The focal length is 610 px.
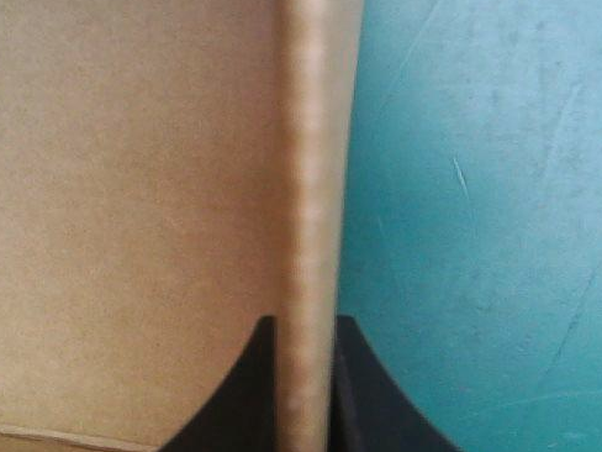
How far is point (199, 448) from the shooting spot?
0.07 meters

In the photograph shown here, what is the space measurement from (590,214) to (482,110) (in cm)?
4.1

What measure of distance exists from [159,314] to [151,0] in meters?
0.09

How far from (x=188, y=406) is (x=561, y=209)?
124mm

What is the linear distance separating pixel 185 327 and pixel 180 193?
0.134 ft

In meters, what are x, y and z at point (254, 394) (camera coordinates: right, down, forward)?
(-0.007, 0.024, 0.089)

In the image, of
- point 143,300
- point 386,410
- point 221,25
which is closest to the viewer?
point 386,410

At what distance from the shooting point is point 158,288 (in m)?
0.18

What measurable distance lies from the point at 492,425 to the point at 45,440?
14.0 centimetres

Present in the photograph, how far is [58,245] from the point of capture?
0.586ft

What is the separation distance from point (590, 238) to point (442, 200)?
1.64 inches

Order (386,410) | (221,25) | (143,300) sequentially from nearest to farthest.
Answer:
1. (386,410)
2. (221,25)
3. (143,300)

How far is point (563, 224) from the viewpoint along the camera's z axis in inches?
6.70

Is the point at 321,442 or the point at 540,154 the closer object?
the point at 321,442

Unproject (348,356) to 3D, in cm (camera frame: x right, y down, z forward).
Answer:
(0.8, 2.1, 10.2)

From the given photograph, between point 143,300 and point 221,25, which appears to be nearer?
point 221,25

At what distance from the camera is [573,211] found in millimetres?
169

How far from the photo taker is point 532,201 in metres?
0.17

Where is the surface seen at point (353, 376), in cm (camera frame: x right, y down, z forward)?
(0.8, 2.3, 9.5)

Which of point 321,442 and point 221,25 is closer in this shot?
point 321,442

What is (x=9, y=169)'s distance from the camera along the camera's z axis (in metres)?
0.17

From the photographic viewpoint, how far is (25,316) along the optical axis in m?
0.19

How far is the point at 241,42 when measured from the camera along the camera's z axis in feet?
0.52
